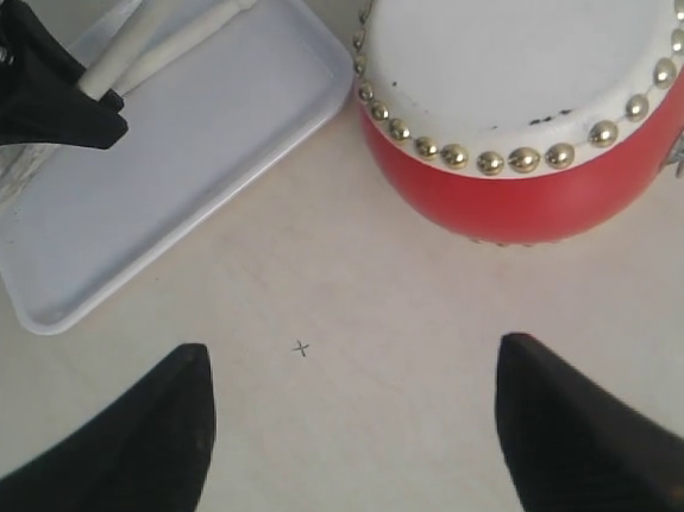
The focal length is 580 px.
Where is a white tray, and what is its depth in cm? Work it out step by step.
Position in the image: (193, 184)
Edges: (4, 282), (307, 6)
Apparent size = √((307 − 4)² + (282 − 6)²) = 410 px
Real size ≈ 26.3 cm
Distance from the camera = focal length × real size ÷ apparent size = 580 × 26.3 ÷ 410 = 37.2 cm
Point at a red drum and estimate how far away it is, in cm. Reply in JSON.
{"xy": [537, 202], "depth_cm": 21.7}
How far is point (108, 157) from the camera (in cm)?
39.4
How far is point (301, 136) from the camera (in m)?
0.342
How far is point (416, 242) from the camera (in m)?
0.306
